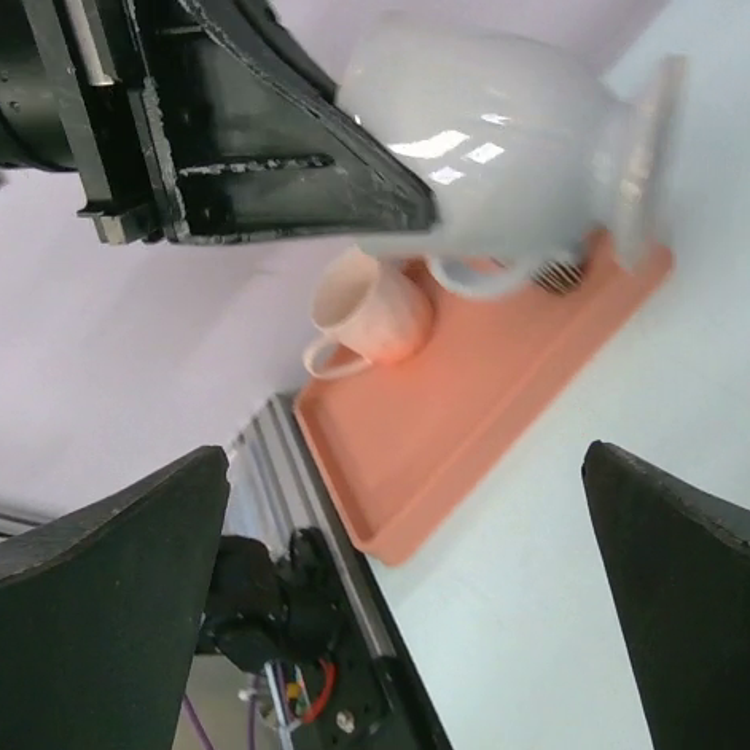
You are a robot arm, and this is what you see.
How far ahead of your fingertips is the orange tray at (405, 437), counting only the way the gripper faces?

around 24.2 cm

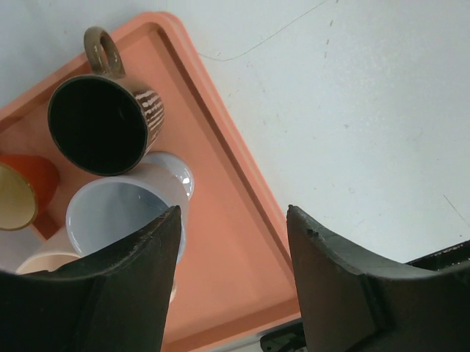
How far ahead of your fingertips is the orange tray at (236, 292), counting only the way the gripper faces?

around 3.1 cm

